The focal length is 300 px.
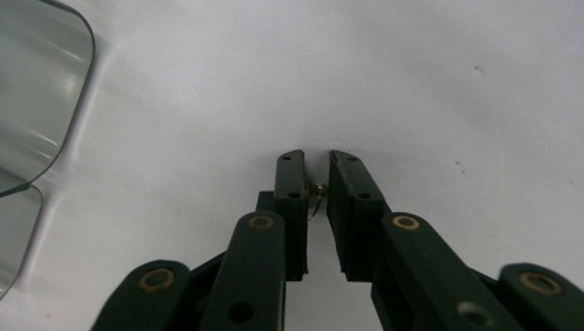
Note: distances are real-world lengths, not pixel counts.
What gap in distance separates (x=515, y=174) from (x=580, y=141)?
2.3cm

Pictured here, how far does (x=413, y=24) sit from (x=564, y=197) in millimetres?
83

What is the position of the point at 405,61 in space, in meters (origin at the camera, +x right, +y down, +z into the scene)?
(0.037, -0.034, 0.098)

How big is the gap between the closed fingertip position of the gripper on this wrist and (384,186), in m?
0.025

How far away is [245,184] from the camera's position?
110mm

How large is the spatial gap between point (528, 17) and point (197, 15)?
4.12 inches

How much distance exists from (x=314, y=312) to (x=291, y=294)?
13 mm

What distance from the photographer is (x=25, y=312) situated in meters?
0.127

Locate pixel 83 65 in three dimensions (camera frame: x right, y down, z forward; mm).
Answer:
(-71, -34, 101)

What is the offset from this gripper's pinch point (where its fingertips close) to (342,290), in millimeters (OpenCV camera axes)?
(11, 43, 7)

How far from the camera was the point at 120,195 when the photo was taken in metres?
0.113

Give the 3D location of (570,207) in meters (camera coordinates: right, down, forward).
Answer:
(0.101, 0.015, 0.108)

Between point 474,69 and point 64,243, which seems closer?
point 474,69

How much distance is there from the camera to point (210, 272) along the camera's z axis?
0.204 ft

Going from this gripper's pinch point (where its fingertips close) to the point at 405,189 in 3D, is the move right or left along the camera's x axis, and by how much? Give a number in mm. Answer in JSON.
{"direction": "right", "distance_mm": 32}

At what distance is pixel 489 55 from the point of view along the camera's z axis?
96 millimetres

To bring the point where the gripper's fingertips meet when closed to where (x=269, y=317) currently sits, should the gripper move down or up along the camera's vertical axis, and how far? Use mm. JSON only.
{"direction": "down", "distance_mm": 17}

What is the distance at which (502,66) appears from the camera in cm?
9.7

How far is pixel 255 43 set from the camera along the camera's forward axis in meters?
0.098

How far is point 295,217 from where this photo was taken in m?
0.073

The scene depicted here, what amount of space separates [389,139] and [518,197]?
0.053m

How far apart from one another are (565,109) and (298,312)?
4.76 inches

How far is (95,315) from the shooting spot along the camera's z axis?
0.414ft
